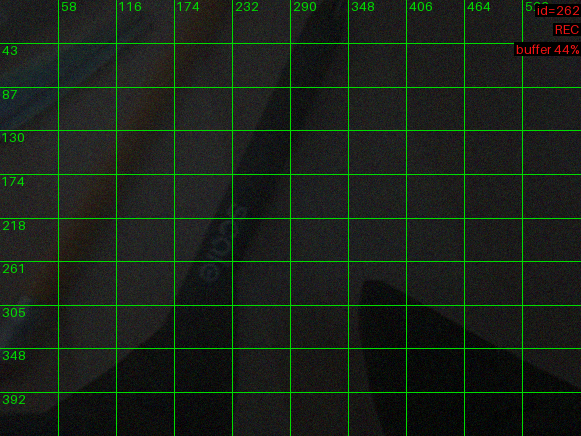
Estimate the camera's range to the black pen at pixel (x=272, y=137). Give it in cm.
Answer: Approx. 12.4 cm.
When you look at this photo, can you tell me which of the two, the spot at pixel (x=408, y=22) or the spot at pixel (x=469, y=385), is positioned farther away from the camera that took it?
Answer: The spot at pixel (x=408, y=22).
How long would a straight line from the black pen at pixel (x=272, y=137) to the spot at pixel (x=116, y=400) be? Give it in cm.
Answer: Approx. 7.7 cm.
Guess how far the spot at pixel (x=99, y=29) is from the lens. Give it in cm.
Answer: Approx. 13.5 cm.
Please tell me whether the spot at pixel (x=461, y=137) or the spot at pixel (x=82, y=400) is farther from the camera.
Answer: The spot at pixel (x=461, y=137).
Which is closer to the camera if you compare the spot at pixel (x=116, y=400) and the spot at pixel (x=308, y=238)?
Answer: The spot at pixel (x=116, y=400).
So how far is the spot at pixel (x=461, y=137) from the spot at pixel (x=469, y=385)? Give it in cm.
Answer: Approx. 7.9 cm.
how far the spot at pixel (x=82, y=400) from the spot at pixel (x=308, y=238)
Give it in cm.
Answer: Approx. 7.3 cm.
